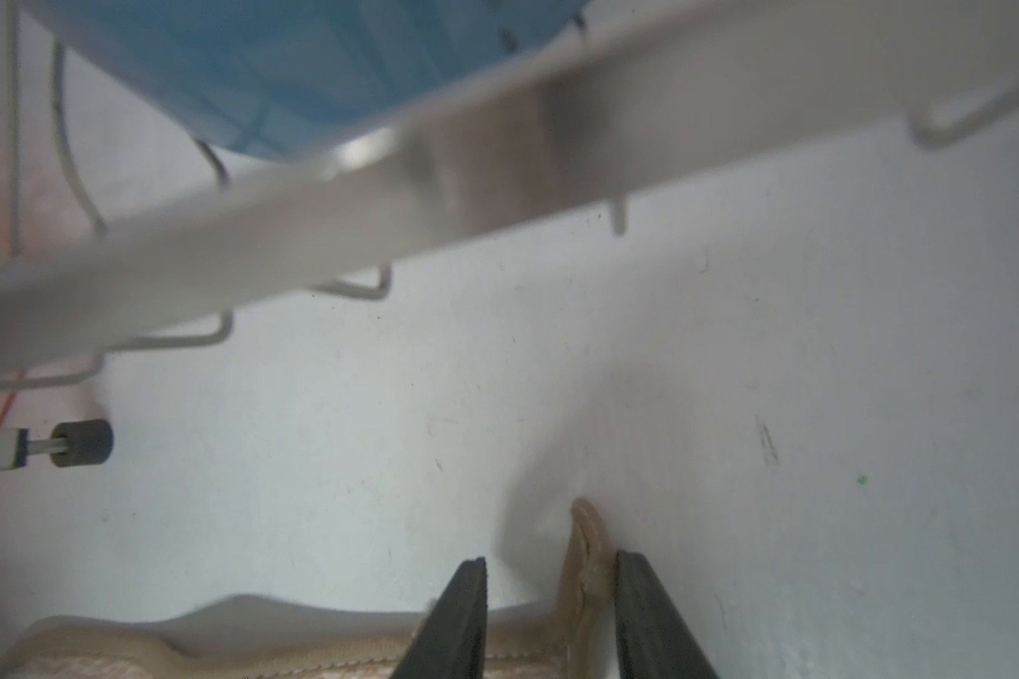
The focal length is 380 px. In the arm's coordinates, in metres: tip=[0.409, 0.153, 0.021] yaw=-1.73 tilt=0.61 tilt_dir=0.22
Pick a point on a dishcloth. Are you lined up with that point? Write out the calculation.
Dishcloth: pixel (585, 547)
Spot straight below the gripper: (520, 550)
Offset right in the picture ≈ 0.017 m
Offset up in the picture ≈ 0.003 m
Picture right, in the arm's axes = (cos(yaw), sin(yaw)) = (cos(-1.73), sin(-1.73)) = (-0.159, -0.987)
Picture up, in the arm's axes = (-sin(yaw), cos(yaw)) = (0.987, -0.159)
Move = offset right · picture right + offset up · picture up = 0.017 · (-0.159, -0.987) + 0.003 · (0.987, -0.159) = (0.000, -0.017) m
Goal = tip + move = (0.409, 0.153) + (0.000, -0.017) = (0.409, 0.136) m
Length of the move = √(0.000² + (-0.017)²) = 0.017 m
Lined up (within 0.02 m)? 0.017 < 0.02, so yes
